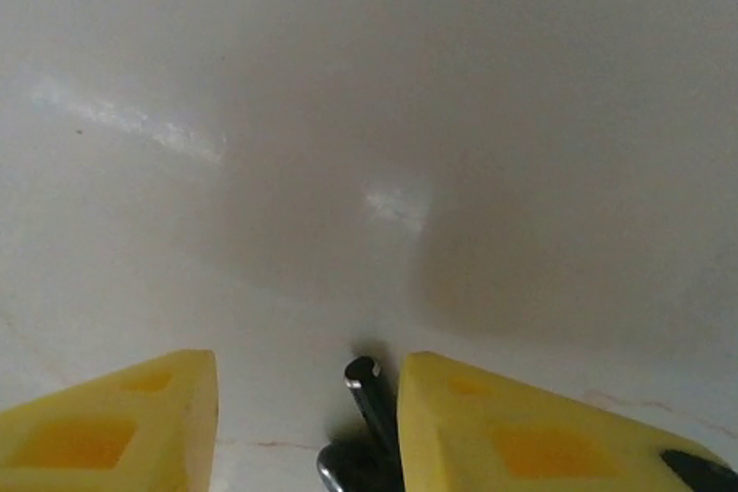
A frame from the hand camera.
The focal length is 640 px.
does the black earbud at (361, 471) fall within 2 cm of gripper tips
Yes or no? No.
